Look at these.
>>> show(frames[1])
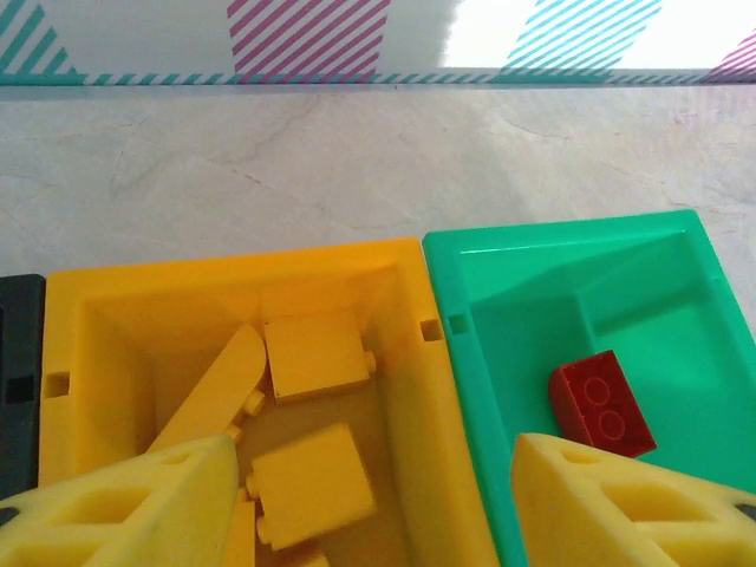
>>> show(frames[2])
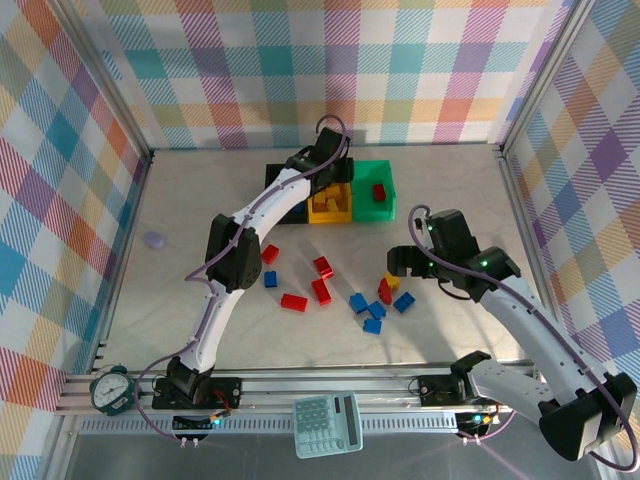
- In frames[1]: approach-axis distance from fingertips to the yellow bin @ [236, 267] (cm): 7.0
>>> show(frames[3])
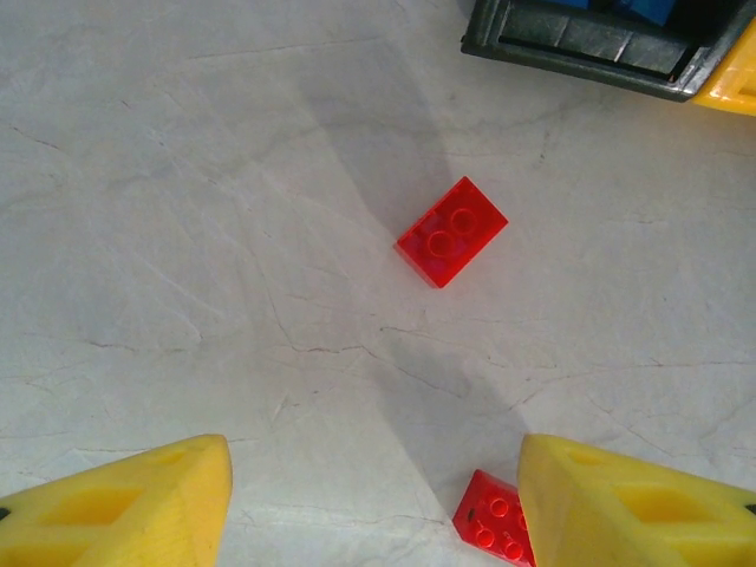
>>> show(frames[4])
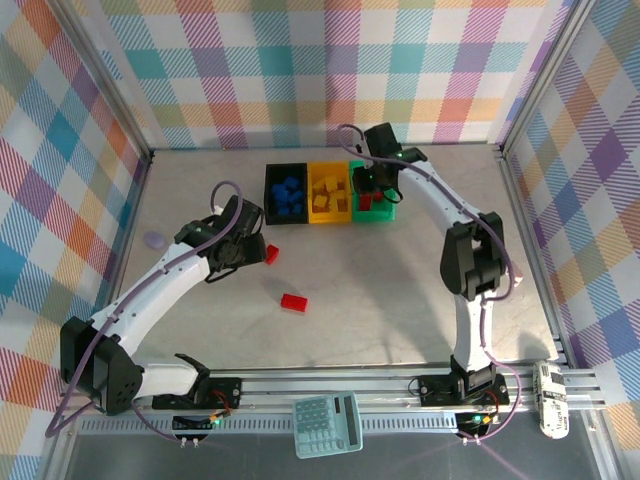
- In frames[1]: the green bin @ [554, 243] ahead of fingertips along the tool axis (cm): 9.5
